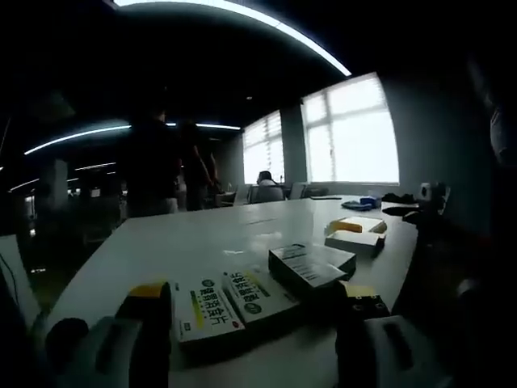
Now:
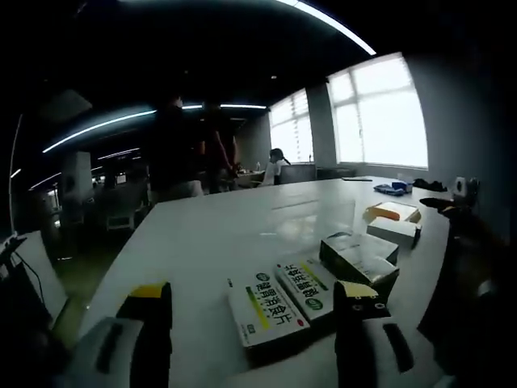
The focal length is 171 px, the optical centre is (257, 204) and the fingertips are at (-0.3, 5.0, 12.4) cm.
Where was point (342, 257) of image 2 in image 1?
[286, 265]
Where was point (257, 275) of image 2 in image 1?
[203, 281]
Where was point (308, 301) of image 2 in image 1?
[247, 305]
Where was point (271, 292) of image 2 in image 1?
[212, 296]
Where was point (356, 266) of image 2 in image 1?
[299, 272]
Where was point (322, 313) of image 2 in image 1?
[260, 317]
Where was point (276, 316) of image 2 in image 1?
[212, 317]
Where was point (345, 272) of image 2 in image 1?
[289, 278]
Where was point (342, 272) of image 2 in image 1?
[286, 279]
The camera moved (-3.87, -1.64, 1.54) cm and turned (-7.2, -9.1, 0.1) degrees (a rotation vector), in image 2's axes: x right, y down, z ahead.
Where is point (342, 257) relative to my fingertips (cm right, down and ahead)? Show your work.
In image 1: (286, 265)
Lens distortion: too large to triangulate
Depth ≈ 19.0 cm
Right of the camera ≈ 10.9 cm
Down from the camera ≈ 6.8 cm
From the fingertips = (right, down, depth) - fingertips = (10.9, 6.8, 19.0) - (-0.3, 5.0, 12.4) = (11.2, 1.8, 6.6) cm
Would closing now pinch that exact spot? no
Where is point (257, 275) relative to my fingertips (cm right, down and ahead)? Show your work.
In image 1: (203, 281)
Lens distortion: too large to triangulate
Depth ≈ 21.4 cm
Right of the camera ≈ 0.0 cm
Down from the camera ≈ 9.5 cm
From the fingertips = (right, down, depth) - fingertips = (0.0, 9.5, 21.4) - (-0.3, 5.0, 12.4) = (0.3, 4.5, 9.0) cm
Would closing now pinch that exact spot? no
